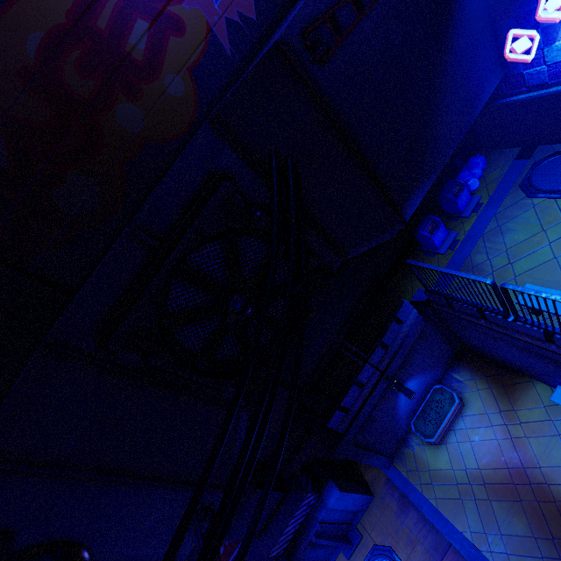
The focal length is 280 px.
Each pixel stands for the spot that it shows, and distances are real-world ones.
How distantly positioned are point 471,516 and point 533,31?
14750 mm

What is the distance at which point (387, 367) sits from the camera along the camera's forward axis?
995 centimetres

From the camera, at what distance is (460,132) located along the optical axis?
808cm

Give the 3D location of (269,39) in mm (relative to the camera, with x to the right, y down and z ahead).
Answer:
(-270, -5942, 6902)

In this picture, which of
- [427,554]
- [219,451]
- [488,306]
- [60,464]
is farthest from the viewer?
[427,554]

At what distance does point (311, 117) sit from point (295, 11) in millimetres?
1683

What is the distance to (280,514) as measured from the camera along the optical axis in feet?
34.0

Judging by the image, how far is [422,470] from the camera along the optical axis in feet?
37.0

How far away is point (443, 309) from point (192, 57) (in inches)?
404

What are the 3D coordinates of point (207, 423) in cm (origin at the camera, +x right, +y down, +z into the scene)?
(-200, 391, 765)

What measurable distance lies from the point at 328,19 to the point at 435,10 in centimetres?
388

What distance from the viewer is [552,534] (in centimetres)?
839

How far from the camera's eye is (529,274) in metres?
8.50

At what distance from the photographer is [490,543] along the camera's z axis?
29.9 feet

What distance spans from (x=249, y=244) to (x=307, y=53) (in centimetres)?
396

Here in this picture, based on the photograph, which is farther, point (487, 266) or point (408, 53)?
point (487, 266)

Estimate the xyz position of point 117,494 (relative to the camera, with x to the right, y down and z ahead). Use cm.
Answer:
(-340, 446, 584)

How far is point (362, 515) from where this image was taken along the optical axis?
1191 cm

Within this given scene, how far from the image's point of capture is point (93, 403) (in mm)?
5918

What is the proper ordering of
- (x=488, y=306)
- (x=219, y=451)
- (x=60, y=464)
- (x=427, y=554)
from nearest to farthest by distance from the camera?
(x=219, y=451), (x=60, y=464), (x=488, y=306), (x=427, y=554)

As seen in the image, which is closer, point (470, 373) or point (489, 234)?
point (489, 234)

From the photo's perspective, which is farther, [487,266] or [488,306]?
[487,266]

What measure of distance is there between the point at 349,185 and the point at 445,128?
337 cm
